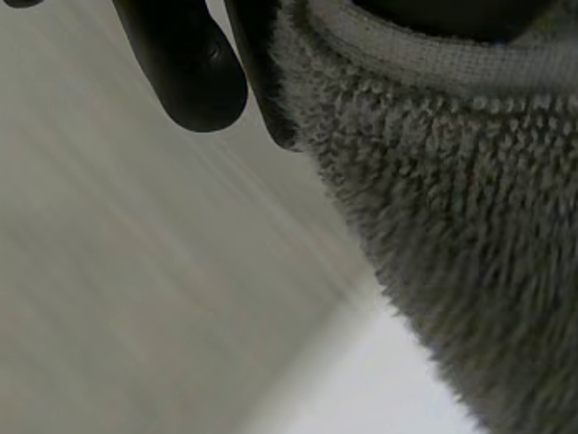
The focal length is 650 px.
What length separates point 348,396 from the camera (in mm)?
551

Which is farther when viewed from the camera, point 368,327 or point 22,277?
point 368,327

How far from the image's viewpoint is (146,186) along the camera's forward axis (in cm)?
56.1

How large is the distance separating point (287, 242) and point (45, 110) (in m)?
0.249

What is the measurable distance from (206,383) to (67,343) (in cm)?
12.8

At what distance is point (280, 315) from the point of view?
2.005 feet

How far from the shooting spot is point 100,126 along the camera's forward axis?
0.545 meters

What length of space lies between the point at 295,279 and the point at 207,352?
4.21 inches

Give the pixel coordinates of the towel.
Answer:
(545, 245)

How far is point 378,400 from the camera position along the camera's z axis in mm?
518

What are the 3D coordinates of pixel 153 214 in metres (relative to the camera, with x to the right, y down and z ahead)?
(-0.119, -0.002, 0.562)

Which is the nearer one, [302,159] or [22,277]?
[22,277]

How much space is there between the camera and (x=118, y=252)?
1.796ft

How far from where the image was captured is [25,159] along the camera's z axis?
20.33 inches

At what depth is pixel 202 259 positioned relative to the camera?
0.580 m

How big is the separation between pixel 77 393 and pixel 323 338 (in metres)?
0.232

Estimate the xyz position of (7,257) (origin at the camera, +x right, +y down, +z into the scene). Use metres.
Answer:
(-0.228, 0.033, 0.508)
